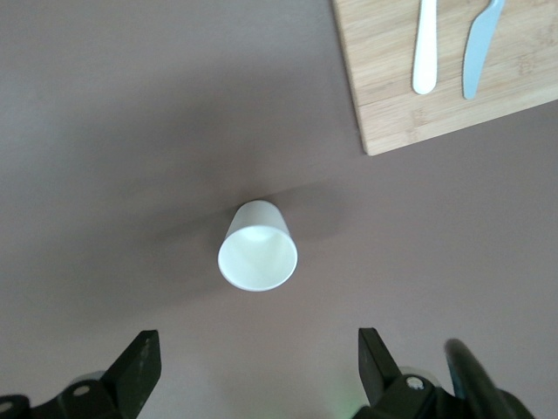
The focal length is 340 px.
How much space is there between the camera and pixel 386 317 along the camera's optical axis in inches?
19.01

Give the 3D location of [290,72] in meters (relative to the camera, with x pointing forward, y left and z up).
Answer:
(0.333, -0.010, 0.137)

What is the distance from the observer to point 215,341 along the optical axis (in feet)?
1.583

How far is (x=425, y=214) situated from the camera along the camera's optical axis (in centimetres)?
41.3

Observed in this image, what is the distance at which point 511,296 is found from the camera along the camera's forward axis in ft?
1.574

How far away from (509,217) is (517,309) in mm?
165

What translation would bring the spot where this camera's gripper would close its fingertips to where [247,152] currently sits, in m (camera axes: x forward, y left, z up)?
(0.203, 0.026, 0.123)

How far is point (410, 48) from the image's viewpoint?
1.035 ft

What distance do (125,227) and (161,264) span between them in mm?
63

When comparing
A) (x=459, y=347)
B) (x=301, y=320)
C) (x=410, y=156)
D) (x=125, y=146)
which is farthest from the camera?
(x=301, y=320)

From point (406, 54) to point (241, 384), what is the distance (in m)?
0.502

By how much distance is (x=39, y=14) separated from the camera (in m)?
0.299

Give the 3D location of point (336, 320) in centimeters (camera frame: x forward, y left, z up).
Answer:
(47.9, -7.9, -15.6)

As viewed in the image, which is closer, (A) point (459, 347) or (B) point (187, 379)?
(A) point (459, 347)

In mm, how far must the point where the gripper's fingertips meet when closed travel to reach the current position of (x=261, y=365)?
388

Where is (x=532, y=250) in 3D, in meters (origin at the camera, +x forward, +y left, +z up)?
(0.445, -0.335, -0.052)

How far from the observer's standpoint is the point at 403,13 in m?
0.303

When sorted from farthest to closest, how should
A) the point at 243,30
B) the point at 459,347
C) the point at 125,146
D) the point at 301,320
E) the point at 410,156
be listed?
the point at 301,320 > the point at 410,156 > the point at 125,146 > the point at 243,30 > the point at 459,347

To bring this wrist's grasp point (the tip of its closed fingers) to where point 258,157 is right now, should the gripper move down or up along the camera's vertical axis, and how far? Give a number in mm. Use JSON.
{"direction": "up", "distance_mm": 118}

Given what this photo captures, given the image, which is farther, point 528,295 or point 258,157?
point 528,295

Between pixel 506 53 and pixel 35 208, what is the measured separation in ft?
1.708

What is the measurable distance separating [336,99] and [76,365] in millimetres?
511

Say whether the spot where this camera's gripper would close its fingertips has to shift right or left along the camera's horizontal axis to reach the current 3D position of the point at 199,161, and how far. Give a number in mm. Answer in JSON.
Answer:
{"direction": "left", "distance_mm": 78}

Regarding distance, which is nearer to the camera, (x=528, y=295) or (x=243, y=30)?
(x=243, y=30)

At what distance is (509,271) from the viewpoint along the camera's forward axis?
1.506 ft

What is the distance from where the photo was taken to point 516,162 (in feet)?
1.276

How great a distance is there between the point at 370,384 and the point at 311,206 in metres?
0.280
